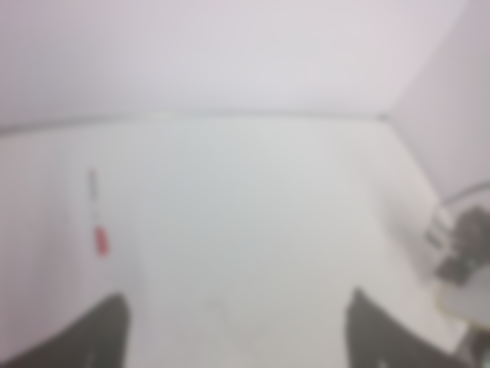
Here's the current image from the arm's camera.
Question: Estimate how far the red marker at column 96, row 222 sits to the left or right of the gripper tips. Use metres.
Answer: It's 0.208 metres left.

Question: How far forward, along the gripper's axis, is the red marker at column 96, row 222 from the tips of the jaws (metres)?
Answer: Estimated 0.216 metres.

